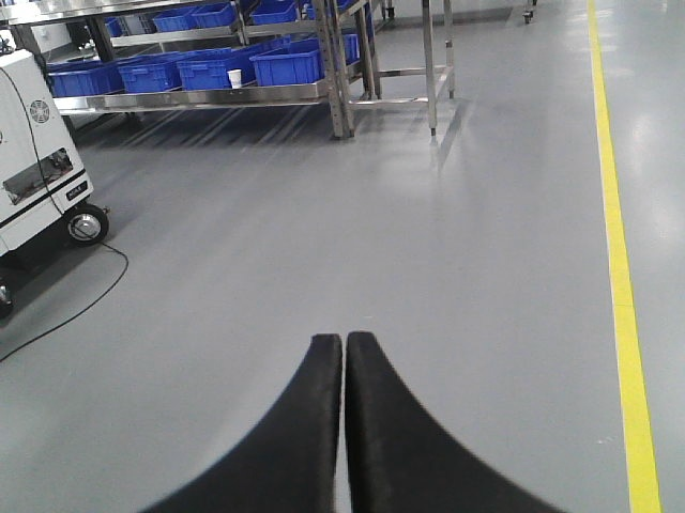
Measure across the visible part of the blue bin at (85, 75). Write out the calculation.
True size ≈ 20.9 cm
Endpoints: (84, 62), (87, 95)
Size in the image = √((87 − 84)² + (95 − 62)²) = 33 px
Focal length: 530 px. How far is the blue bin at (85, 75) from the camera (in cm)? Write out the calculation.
Distance from the camera = focal length × true size / size in the image = 530 × 20.9 / 33 = 335.7 cm
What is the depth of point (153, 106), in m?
3.045
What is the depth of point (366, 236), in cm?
204.4
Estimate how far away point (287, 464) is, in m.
0.068
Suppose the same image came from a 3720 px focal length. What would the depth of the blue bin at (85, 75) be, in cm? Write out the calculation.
Distance from the camera = focal length × true size / size in the image = 3720 × 20.9 / 33 = 2356.0 cm
